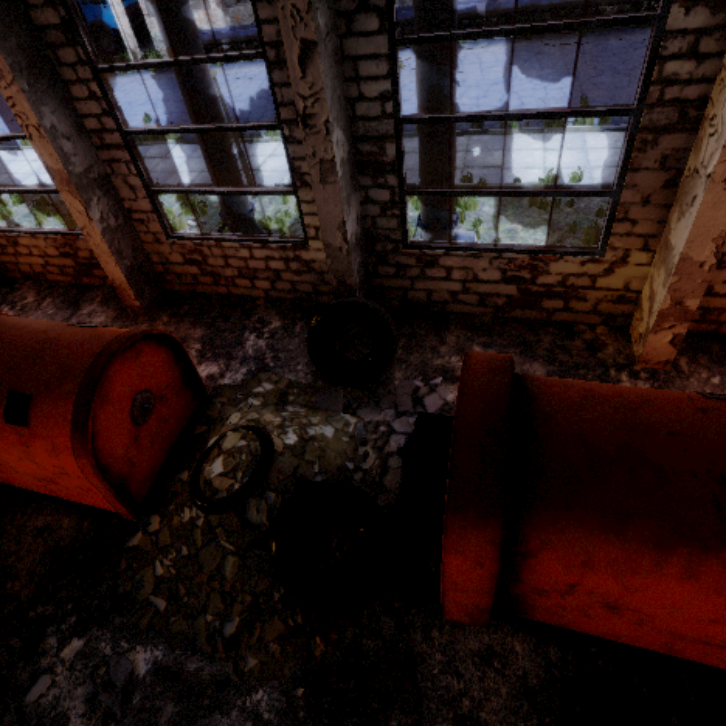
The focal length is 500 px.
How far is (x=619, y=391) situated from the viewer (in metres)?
4.96

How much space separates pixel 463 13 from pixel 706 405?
20.8m

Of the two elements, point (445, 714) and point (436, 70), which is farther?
point (436, 70)

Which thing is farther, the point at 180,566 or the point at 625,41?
the point at 625,41

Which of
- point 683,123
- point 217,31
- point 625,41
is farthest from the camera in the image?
point 217,31

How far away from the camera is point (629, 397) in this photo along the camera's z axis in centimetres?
484

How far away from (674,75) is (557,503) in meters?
4.71

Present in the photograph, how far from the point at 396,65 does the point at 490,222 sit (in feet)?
19.3

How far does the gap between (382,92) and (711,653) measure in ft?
22.3

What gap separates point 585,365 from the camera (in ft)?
25.4

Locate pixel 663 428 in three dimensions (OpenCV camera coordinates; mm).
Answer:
(2519, 527, 4515)

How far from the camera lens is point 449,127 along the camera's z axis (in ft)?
24.0

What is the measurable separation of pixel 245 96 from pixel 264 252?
1398 cm

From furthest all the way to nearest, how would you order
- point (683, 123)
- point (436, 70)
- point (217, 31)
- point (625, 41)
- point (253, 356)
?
point (217, 31)
point (625, 41)
point (253, 356)
point (436, 70)
point (683, 123)

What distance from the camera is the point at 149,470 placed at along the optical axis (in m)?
6.94

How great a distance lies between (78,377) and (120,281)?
387 cm

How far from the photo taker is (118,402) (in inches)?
241

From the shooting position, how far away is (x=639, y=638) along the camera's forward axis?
5.19m

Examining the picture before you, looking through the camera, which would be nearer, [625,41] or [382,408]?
[382,408]

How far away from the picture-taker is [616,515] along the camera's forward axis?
4.34 meters

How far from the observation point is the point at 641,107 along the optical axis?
5.70 m

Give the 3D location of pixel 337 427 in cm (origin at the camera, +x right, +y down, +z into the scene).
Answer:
(-40, 89, 726)

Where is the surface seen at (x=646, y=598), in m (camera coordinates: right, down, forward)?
(2.31, 1.91, 4.54)
